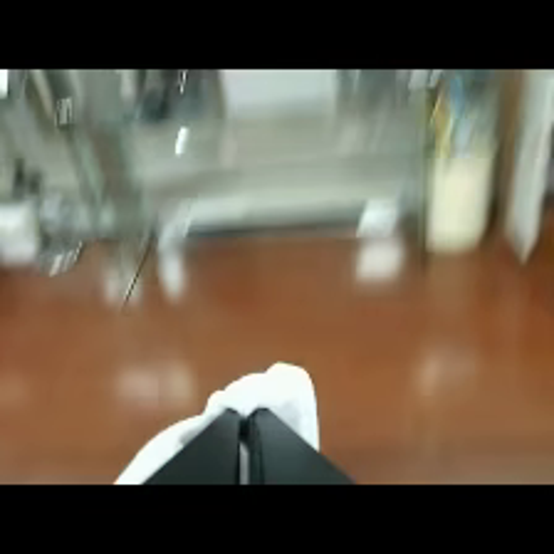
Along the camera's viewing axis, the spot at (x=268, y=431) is 16.7 cm out.
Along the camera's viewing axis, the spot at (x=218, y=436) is 16.5 cm out.
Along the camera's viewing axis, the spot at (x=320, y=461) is 14.2 cm out.
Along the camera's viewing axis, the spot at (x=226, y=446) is 15.8 cm out.
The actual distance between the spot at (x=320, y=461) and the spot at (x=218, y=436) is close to 3.5 cm.
